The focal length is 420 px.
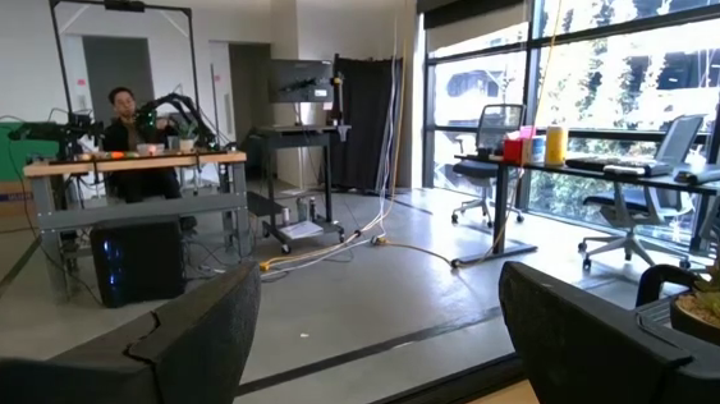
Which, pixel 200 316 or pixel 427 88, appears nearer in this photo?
pixel 200 316

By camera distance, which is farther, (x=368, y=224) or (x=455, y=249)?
(x=368, y=224)

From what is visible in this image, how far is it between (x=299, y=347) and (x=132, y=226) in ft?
3.813

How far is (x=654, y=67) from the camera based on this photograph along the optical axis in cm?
290.1

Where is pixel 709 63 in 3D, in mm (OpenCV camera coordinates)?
(2167, -860, 2648)

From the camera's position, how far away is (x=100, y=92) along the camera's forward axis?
3872mm

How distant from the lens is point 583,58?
328.0cm

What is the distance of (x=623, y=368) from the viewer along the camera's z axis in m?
0.066

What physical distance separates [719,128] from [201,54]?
4.297 m

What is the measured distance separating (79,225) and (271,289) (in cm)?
109.7

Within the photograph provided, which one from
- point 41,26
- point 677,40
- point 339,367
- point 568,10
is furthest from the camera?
point 41,26

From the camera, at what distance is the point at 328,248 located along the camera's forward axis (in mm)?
3038

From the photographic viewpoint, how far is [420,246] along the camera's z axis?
306.2 centimetres

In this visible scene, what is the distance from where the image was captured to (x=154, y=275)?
232.0 cm

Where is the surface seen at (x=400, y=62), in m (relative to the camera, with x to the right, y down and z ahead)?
(0.415, -1.434, 4.291)

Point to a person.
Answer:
[125, 119]

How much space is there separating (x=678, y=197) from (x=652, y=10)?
1.332 metres

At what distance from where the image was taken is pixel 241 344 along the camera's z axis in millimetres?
89
